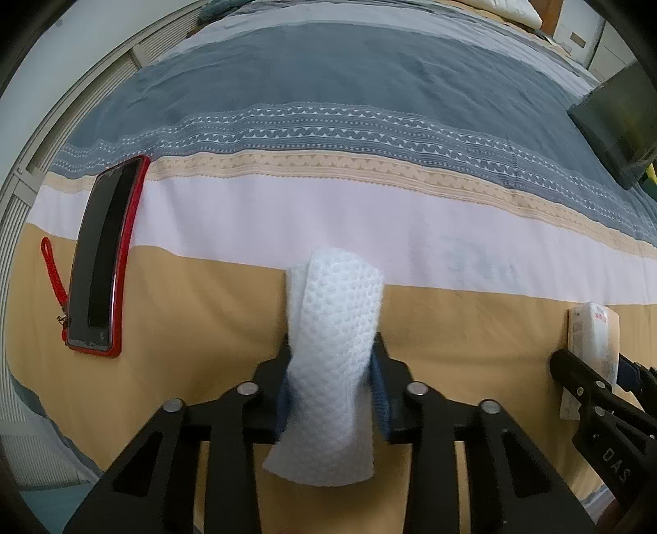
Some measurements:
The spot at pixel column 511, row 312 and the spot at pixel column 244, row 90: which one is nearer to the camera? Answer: The spot at pixel column 511, row 312
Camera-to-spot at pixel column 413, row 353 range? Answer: 9.9 cm
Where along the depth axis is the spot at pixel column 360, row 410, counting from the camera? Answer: 8.7 cm
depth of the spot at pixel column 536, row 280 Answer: 10.3 cm
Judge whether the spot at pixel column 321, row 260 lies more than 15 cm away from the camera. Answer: Nope
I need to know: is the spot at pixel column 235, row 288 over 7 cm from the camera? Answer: Yep
